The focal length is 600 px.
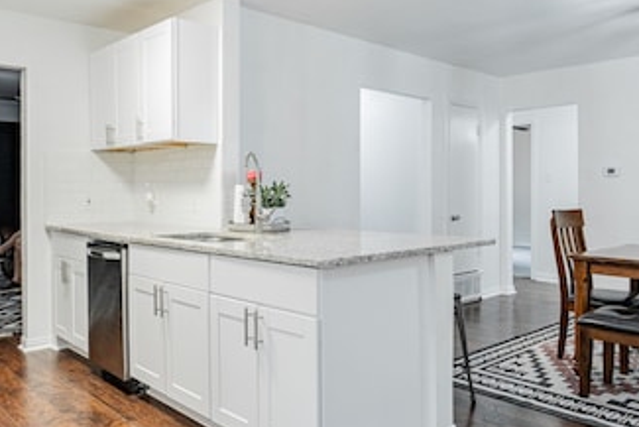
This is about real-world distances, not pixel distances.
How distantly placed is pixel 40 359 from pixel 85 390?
2.85 feet

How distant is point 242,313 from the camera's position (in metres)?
2.59

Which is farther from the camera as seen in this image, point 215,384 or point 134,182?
point 134,182

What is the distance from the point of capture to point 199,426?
9.83 ft

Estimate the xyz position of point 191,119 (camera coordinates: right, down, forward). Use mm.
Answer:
(-768, -590, 3873)

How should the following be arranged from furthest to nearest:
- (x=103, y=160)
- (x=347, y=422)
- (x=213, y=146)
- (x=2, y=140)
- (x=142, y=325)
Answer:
(x=2, y=140) → (x=103, y=160) → (x=213, y=146) → (x=142, y=325) → (x=347, y=422)

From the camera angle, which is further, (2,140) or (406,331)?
(2,140)

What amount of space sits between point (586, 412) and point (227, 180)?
2.51m

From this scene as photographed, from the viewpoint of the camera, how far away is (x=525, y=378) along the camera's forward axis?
11.3 feet

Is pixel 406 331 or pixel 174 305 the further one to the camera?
pixel 174 305

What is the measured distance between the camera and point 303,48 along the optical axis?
14.8 ft

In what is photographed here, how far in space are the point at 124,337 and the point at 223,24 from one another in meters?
1.96

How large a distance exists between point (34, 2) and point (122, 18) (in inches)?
21.5

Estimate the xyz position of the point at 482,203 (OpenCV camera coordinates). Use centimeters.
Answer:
(170, -10, 608)

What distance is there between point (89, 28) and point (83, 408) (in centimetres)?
281

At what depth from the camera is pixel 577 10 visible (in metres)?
3.85

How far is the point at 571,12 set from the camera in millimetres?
3904

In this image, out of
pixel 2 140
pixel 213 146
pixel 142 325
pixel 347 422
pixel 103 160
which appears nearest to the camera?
pixel 347 422

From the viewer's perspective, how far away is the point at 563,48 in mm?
4877

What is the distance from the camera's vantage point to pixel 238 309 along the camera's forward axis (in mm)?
2612

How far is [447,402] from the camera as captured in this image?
2652 millimetres

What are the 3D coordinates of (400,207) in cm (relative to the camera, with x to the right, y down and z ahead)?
(80, -6, 578)

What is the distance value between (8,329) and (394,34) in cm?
383
